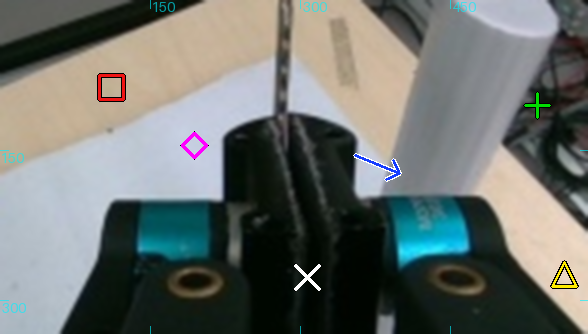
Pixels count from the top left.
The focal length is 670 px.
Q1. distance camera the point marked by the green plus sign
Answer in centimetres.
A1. The camera is separated from the point marked by the green plus sign by 129.0 cm.

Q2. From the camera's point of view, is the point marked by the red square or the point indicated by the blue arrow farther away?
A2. Of the pair the point indicated by the blue arrow and the point marked by the red square, the one farther out is the point marked by the red square.

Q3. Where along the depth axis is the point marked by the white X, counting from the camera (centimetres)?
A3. The distance from the camera to the point marked by the white X comes out to 8.8 cm.

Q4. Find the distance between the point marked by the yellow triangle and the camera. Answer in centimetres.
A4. The point marked by the yellow triangle lies at roughly 39.5 cm from the camera.

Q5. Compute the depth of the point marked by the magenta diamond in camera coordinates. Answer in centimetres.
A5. The point marked by the magenta diamond appears at a camera distance of 41.4 cm.

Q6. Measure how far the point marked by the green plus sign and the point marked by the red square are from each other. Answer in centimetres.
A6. As the crow flies, the point marked by the green plus sign to the point marked by the red square is 101.0 cm.

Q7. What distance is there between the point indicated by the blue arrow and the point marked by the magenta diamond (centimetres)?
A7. Straight-line distance, the point indicated by the blue arrow to the point marked by the magenta diamond: 27.5 cm.

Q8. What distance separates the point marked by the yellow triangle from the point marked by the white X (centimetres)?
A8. In the real scene, the point marked by the yellow triangle and the point marked by the white X are separated by 34.4 cm, point to point.

